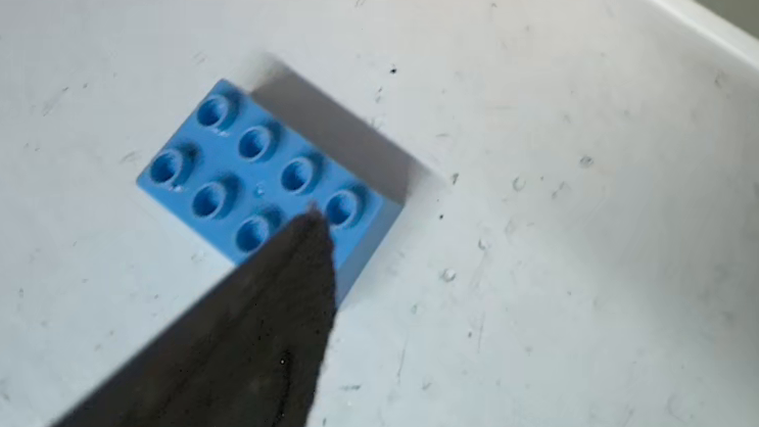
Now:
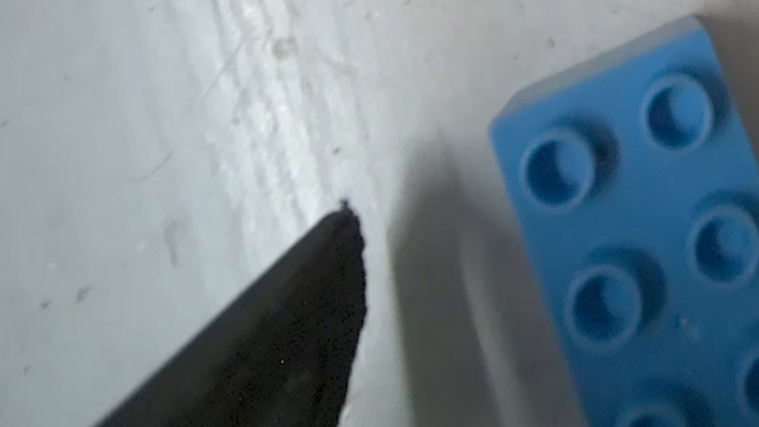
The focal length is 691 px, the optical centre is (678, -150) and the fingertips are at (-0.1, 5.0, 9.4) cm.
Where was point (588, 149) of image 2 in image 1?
[181, 153]
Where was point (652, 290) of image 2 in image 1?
[231, 184]
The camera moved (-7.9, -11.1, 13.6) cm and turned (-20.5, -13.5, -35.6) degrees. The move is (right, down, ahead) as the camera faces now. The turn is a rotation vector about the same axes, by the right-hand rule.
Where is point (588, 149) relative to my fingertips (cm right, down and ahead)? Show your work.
Match in image 1: (181, 153)
Lens distortion: small
With the camera's turn undone = (181, 153) rotated by (20.5, 13.5, 35.6) degrees = (394, -363)
Disparity in y = -363 − 149 = -512 px
Pixels from centre = -363 − (-150) = -213 px
Depth = (focal length × move down − pixels from centre × move ahead) / disparity = (691 × (-11.1) − (-213) × 13.6) / (-512) = (-7670.1 − (-2896.8)) / (-512) = -4773.3 / (-512) = 9.3 cm
Right of the camera ≈ -1.2 cm
Down from the camera ≈ 3.8 cm
From the fingertips = (right, down, depth) − fingertips = (-1.2, 3.8, 9.3) − (-0.1, 5.0, 9.4) = (-1.1, -1.2, -0.1) cm
Between the fingers? maybe
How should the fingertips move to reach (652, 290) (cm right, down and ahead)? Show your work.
Match in image 1: (231, 184)
Lens distortion: small
With the camera's turn undone = (231, 184) rotated by (20.5, 13.5, 35.6) degrees = (416, -315)
Disparity in y = -315 − 290 = -605 px
Pixels from centre = -315 − (-150) = -165 px
Depth = (focal length × move down − pixels from centre × move ahead) / disparity = (691 × (-11.1) − (-165) × 13.6) / (-605) = (-7670.1 − (-2244)) / (-605) = -5426.1 / (-605) = 9.0 cm
Right of the camera ≈ -0.3 cm
Down from the camera ≈ 5.4 cm
From the fingertips = (right, down, depth) − fingertips = (-0.3, 5.4, 9.0) − (-0.1, 5.0, 9.4) = (-0.2, 0.4, -0.4) cm
Between the fingers? yes
